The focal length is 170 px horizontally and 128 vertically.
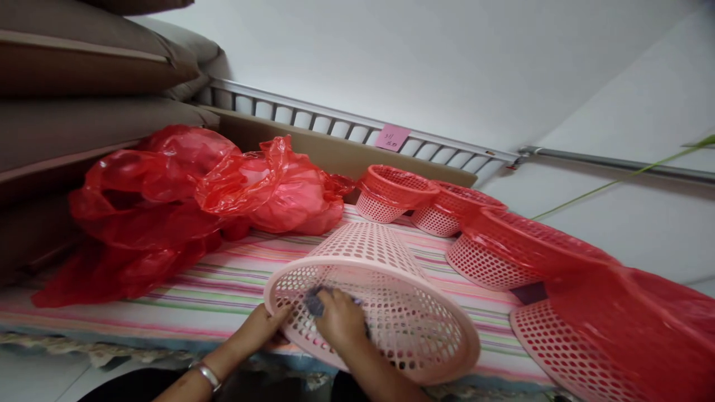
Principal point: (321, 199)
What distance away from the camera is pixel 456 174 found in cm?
89.7

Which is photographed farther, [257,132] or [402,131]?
[257,132]

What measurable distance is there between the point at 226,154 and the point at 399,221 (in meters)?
0.840

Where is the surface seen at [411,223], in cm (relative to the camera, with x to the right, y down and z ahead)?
(46.1, 16.2, 89.3)

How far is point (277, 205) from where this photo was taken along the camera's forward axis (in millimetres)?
391

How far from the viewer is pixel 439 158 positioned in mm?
1008

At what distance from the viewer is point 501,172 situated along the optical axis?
3.609 ft

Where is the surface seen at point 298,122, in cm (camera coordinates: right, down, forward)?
(-11.9, -52.7, 90.5)

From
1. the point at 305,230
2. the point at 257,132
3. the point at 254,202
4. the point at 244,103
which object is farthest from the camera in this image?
the point at 257,132

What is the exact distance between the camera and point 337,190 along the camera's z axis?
2.706ft

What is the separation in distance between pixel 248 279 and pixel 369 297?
29.1 cm

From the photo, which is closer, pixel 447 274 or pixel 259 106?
pixel 447 274

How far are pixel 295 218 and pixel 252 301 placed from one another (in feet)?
0.780

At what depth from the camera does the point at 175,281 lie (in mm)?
363

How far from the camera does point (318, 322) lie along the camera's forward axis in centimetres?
31.5

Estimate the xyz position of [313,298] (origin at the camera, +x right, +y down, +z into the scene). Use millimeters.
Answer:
(-16, 268, 358)

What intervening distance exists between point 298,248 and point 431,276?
466mm

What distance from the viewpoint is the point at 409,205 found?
667 millimetres

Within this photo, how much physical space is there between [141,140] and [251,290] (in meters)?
0.508

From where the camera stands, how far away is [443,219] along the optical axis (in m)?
0.761

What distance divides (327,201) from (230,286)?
402mm

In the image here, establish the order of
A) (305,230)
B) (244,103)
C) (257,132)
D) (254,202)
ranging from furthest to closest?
(257,132) > (244,103) > (305,230) > (254,202)

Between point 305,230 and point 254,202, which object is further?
point 305,230
